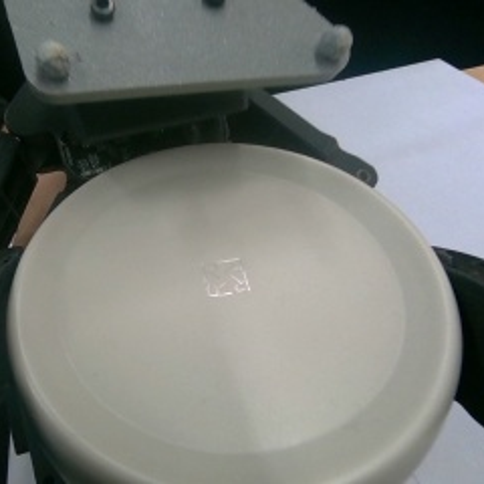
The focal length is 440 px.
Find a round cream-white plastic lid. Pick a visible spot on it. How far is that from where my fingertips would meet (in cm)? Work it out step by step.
Where the fingertips would meet: at (215, 267), depth ≈ 11.2 cm
Round cream-white plastic lid: at (236, 327), depth ≈ 7.3 cm
Forward = object depth - fingertip depth = 7.3 - 11.2 = -3.9 cm
Right of the fingertips ≈ 0.1 cm
Down from the fingertips ≈ 0.8 cm
Distance = √(forward² + right² + down²) = √((-3.9)² + 0.1² + 0.8²) = 4.0 cm
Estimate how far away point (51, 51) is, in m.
0.072
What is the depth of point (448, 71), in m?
0.512
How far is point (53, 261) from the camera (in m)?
0.082
